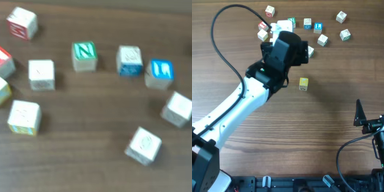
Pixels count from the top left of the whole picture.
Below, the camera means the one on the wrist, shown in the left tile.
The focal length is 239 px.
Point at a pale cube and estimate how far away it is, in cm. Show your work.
Pixel: (144, 147)
Endpoints: (136, 161), (152, 133)
Apparent size = sqrt((152 - 136)^2 + (161 - 133)^2) = 32 px
Actual size ≈ 4.0 cm
Distance from the camera = focal length * actual size / apparent size = 239 * 4.0 / 32 = 29.9 cm
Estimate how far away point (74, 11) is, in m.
0.410
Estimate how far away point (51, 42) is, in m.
0.371
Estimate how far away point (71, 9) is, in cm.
41.0
